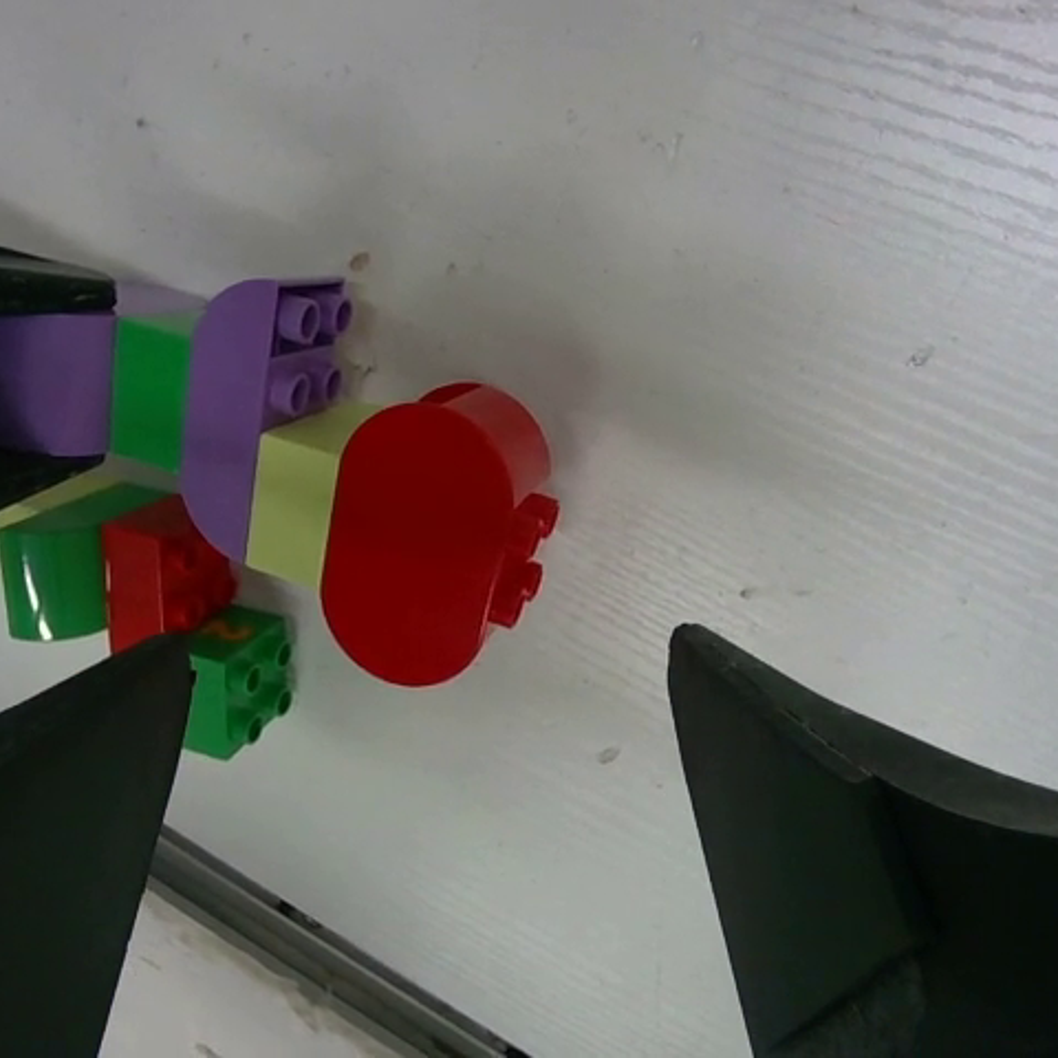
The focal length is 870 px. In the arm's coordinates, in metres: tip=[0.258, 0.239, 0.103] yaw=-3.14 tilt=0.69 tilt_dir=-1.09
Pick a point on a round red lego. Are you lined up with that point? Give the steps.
Round red lego: pixel (422, 519)
Where the gripper would land if lowered straight down: (487, 590)
Offset right in the picture ≈ -0.014 m
Offset up in the picture ≈ 0.014 m
Picture right, in the arm's axes = (cos(yaw), sin(yaw)) = (cos(-3.14), sin(-3.14)) = (-1.000, -0.002)
Picture up, in the arm's axes = (-sin(yaw), cos(yaw)) = (0.002, -1.000)
Move = offset right × picture right + offset up × picture up = -0.014 × (-1.000, -0.002) + 0.014 × (0.002, -1.000) = (0.014, -0.014) m
Target = tip + move = (0.258, 0.239) + (0.014, -0.014) = (0.272, 0.225) m
Distance to move = √(0.014² + (-0.014)²) = 0.01980 m
Lined up (within 0.02 m)? 0.01980 < 0.02, so yes
